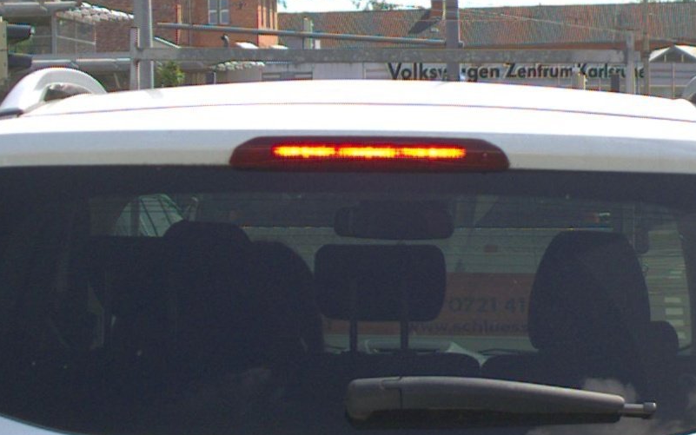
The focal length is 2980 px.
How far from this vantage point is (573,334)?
3634mm

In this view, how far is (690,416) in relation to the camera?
365 cm

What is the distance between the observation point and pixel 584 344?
11.7ft

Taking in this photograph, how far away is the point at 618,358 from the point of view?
3656mm

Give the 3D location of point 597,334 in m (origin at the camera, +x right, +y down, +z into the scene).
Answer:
(0.30, 0.14, 3.63)

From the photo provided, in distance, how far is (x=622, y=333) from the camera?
3609mm

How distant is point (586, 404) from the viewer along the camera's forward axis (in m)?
3.59

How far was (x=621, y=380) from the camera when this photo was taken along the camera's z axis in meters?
3.60

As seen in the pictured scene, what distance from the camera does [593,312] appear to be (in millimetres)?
3657

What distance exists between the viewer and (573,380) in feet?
11.9
